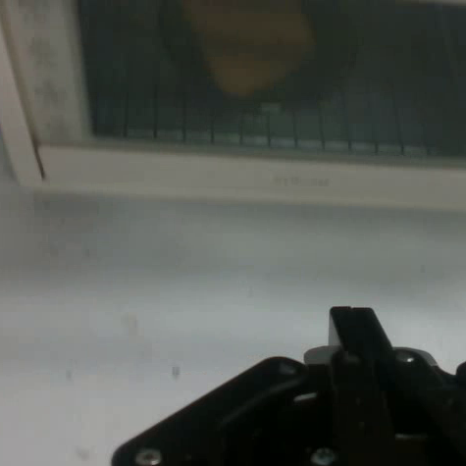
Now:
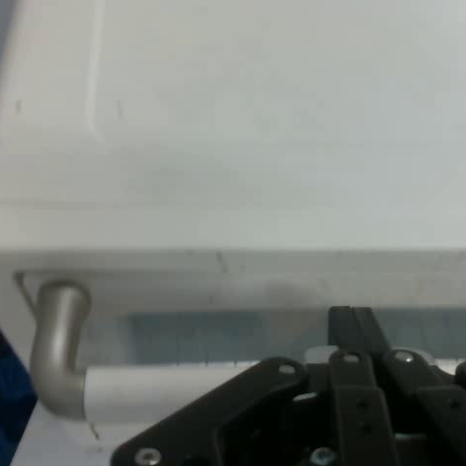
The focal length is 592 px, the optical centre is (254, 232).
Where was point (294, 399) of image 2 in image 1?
moved
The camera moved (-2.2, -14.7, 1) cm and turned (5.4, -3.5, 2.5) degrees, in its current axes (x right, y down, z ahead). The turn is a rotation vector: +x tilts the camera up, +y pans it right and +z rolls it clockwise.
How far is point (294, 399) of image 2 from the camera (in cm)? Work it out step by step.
Same point in image 1: it moved, so can't triangulate
Estimated depth: about 12.9 cm
